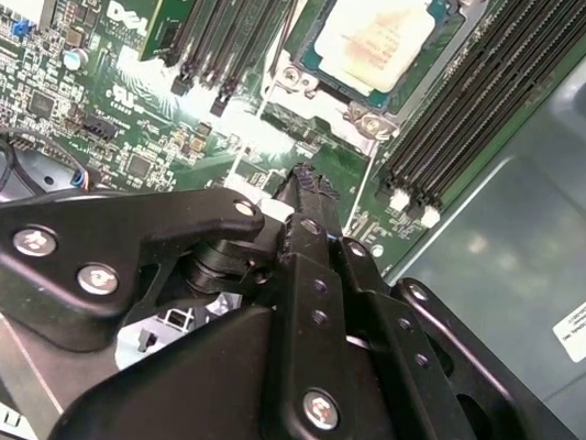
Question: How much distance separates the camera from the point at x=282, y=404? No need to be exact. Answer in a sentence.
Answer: In camera coordinates, the point at x=282, y=404 has a depth of 61 mm.

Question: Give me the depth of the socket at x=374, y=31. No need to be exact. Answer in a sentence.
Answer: The z-distance from the camera to the socket at x=374, y=31 is 195 mm.

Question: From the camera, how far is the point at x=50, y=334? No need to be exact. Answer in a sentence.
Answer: Along the camera's viewing axis, the point at x=50, y=334 is 64 mm out.

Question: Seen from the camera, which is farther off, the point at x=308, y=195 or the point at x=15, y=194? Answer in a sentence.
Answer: Looking at the point at x=308, y=195 and the point at x=15, y=194, the one further back is the point at x=15, y=194.

